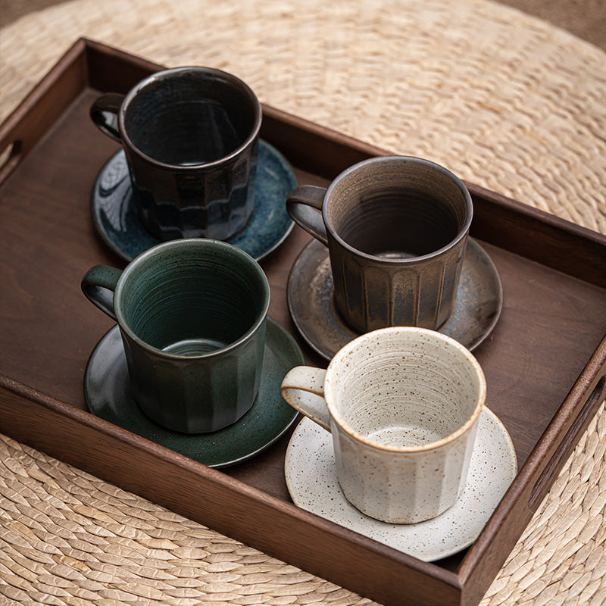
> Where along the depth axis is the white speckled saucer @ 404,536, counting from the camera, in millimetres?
Roughly 932 millimetres.
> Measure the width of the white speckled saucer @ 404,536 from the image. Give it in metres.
Just about 0.131 metres.
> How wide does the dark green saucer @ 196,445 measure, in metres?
Somewhere near 0.134 metres.
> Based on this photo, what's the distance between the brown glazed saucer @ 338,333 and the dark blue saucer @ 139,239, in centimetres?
Roughly 15.7 centimetres.
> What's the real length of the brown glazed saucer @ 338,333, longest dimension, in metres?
Roughly 0.142 metres.
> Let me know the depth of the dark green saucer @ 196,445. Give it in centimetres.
It's 97.5 centimetres away.
